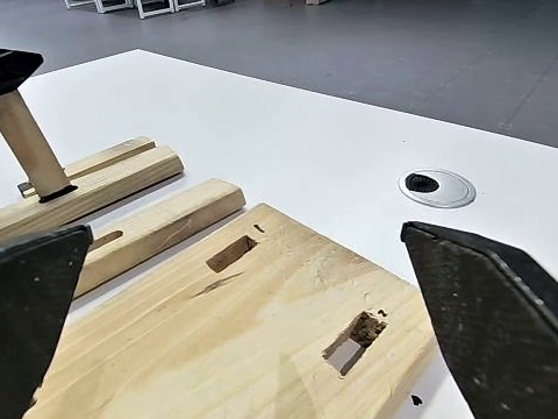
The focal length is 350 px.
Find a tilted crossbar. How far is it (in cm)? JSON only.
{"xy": [29, 142], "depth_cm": 27.0}
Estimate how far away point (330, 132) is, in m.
0.393
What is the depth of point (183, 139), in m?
0.414
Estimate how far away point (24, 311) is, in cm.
6.9
